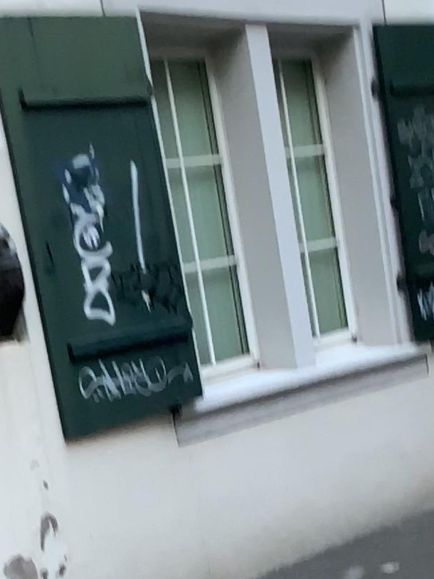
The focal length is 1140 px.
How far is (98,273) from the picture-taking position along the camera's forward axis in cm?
468

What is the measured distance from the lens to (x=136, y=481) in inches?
186

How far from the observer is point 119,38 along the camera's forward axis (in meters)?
4.92

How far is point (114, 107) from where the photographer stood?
15.9 feet

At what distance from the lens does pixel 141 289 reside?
482 centimetres

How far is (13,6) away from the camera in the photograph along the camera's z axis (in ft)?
15.0

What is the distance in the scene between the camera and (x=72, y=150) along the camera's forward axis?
4.66 metres
